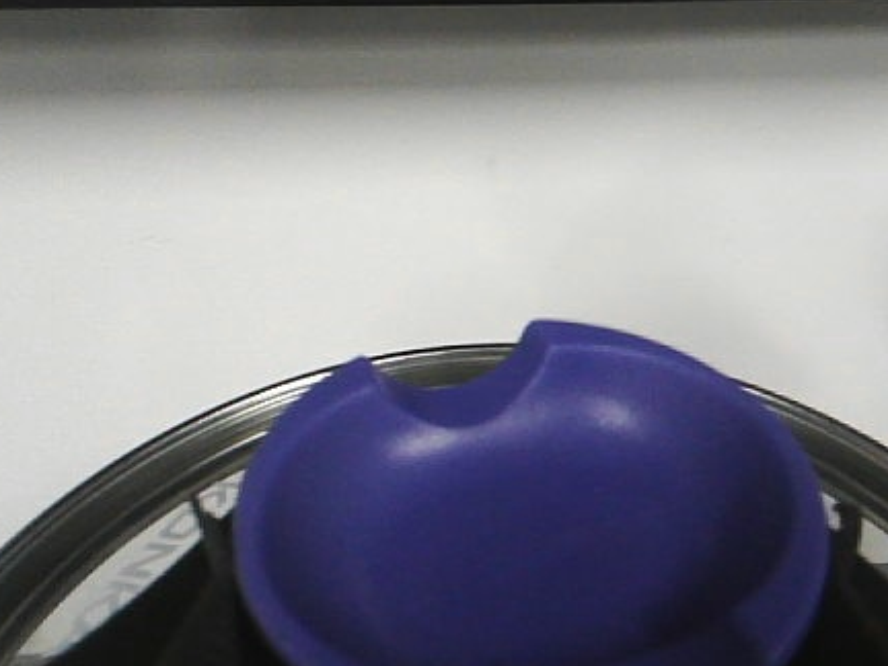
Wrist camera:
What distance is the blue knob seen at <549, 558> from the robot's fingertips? 1.2 cm
